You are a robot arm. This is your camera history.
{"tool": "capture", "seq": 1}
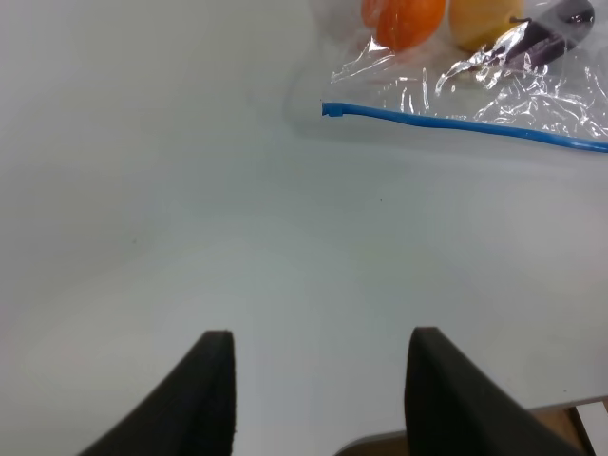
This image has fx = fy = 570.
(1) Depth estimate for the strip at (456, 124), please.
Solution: 514 mm
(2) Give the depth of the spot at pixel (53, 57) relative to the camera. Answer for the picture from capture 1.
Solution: 513 mm
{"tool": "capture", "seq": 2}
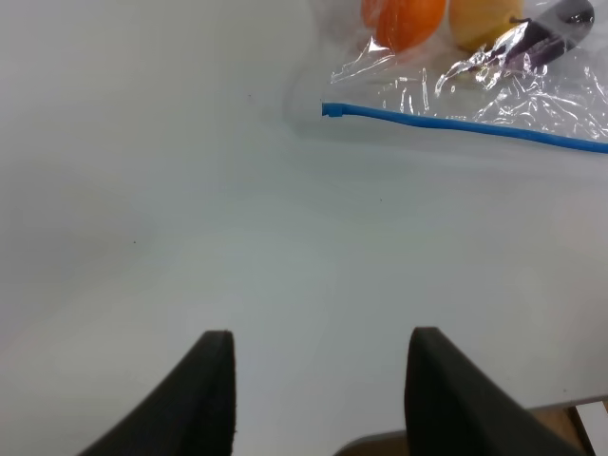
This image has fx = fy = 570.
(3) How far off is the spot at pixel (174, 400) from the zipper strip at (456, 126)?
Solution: 455 mm
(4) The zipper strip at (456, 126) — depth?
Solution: 512 mm
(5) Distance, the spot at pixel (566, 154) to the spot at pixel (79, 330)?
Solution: 420 mm
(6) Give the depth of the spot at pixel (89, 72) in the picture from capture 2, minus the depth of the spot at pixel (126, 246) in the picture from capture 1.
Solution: 98 mm
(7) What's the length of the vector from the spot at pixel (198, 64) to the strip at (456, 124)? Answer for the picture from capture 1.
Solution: 240 mm
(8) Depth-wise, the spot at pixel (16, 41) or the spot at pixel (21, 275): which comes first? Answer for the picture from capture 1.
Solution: The spot at pixel (21, 275)
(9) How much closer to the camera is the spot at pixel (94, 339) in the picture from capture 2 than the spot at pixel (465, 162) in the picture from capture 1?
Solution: 127 mm
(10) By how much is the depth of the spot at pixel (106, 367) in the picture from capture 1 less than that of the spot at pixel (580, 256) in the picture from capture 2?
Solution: 90 mm
